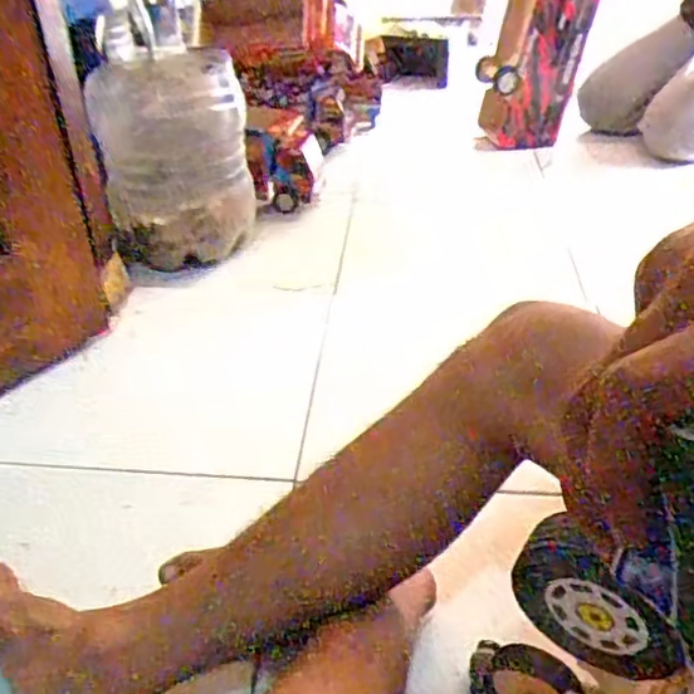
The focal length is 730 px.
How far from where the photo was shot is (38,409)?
0.906m

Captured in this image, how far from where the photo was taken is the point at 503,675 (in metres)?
0.451

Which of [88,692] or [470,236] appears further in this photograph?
[470,236]

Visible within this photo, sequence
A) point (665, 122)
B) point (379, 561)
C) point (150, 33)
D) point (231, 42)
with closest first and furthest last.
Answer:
point (379, 561)
point (231, 42)
point (665, 122)
point (150, 33)

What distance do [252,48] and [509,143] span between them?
1.977ft

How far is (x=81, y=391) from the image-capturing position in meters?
0.941

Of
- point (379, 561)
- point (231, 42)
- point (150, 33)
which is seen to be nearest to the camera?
point (379, 561)

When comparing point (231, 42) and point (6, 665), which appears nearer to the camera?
point (6, 665)

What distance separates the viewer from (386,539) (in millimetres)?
541

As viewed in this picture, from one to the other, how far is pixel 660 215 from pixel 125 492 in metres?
1.367

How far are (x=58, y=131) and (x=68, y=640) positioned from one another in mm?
649

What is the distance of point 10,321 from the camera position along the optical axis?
0.870 m

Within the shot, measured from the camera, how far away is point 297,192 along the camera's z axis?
4.320 feet

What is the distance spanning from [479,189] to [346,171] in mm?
333

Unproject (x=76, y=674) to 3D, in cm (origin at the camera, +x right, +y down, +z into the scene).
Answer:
(-20.5, 24.7, 55.2)

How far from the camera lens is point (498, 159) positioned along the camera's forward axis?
5.184 feet

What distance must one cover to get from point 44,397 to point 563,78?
1.231m

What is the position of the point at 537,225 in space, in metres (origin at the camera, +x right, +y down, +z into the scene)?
(0.444, -0.283, 1.704)

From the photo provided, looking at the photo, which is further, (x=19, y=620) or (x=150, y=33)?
(x=150, y=33)

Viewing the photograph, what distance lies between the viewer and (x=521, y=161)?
161.4 centimetres

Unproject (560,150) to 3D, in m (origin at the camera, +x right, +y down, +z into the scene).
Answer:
(0.471, -0.435, 1.615)

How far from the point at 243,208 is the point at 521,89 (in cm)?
70.5

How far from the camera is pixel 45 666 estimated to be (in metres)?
0.556
